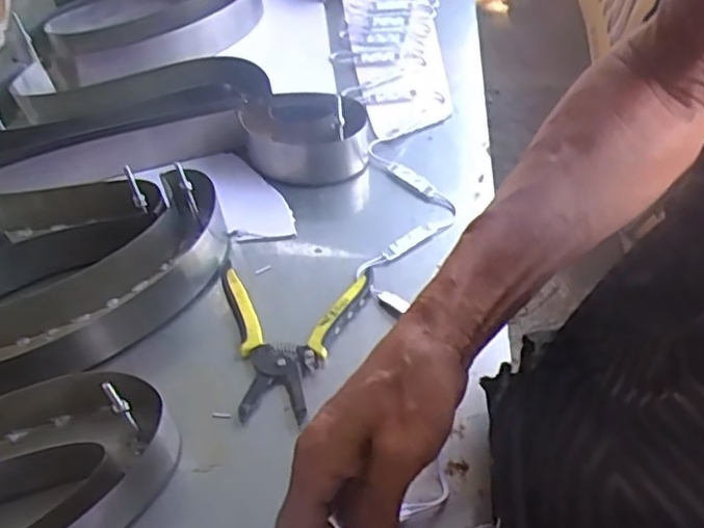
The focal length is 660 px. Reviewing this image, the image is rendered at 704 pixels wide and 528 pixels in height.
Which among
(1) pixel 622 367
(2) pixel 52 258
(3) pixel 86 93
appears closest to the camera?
(1) pixel 622 367

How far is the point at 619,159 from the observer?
0.38 m

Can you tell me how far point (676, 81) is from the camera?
373mm

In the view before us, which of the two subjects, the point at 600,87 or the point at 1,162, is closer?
the point at 600,87

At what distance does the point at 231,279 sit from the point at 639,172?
35.7cm

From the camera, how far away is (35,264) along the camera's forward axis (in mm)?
607

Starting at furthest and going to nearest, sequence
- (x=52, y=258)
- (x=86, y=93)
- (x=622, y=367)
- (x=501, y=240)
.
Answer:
(x=86, y=93) > (x=52, y=258) > (x=501, y=240) > (x=622, y=367)

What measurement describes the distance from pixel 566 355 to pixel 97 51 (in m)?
0.69

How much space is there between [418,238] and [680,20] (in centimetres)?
32.2

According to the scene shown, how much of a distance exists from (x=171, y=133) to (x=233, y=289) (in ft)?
0.66

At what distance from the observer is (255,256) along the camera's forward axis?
62.6 cm

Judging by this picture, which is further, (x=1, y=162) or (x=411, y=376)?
(x=1, y=162)

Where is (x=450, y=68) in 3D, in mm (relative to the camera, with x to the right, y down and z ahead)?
(120, -237, 799)

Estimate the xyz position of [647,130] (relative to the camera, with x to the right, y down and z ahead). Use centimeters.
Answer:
(16.9, -7.7, 37.8)

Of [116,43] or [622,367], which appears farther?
[116,43]

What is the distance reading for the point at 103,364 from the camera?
0.56 meters

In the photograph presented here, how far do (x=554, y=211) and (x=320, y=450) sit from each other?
0.18 metres

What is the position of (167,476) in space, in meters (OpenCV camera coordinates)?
(-0.135, 0.156, 0.485)

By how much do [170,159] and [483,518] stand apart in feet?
1.55

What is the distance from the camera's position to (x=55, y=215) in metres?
0.66

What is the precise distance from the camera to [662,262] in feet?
0.97

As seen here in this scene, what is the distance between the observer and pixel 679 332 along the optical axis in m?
0.27

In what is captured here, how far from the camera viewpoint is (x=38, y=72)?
0.77 metres
